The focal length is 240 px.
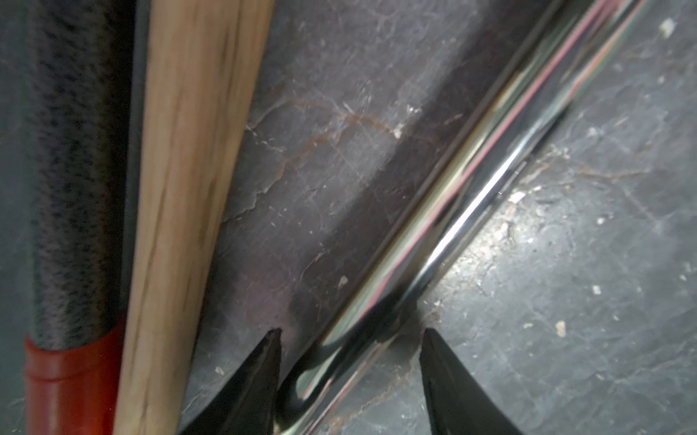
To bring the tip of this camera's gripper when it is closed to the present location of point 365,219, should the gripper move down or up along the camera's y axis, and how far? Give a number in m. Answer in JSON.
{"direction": "up", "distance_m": 0.048}

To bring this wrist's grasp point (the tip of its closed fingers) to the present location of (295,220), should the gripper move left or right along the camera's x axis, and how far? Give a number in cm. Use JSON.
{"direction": "left", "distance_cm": 2.2}

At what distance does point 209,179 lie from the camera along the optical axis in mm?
71

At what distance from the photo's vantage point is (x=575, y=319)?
97 mm

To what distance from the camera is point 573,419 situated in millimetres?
105

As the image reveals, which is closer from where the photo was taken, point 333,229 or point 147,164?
point 147,164

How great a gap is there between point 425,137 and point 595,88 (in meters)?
0.06

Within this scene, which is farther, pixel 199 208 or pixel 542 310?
pixel 542 310

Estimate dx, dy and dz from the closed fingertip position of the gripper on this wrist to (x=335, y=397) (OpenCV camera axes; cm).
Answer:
(-0.6, 1.3, -0.7)

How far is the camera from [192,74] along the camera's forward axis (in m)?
0.06

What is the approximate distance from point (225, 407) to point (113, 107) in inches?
3.39

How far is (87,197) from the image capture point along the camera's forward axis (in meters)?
0.07

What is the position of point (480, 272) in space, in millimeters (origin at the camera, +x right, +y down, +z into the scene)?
(51, 22, 95)

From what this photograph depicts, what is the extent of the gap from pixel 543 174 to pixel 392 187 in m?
0.05

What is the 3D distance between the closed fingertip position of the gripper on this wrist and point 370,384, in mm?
26

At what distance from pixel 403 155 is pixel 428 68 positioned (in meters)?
0.03

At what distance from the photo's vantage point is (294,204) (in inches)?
3.69

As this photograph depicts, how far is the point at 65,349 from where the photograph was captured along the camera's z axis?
3.25 inches

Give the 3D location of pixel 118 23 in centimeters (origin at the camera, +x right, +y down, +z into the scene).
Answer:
(-6.5, -4.9, 6.8)

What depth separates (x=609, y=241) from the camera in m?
0.09

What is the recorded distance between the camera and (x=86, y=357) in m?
0.09

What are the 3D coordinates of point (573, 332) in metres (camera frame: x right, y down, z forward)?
(0.089, 0.045, 0.098)

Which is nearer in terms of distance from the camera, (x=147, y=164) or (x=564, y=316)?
(x=147, y=164)

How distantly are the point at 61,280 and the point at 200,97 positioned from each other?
2.84 inches

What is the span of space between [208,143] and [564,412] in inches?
6.65
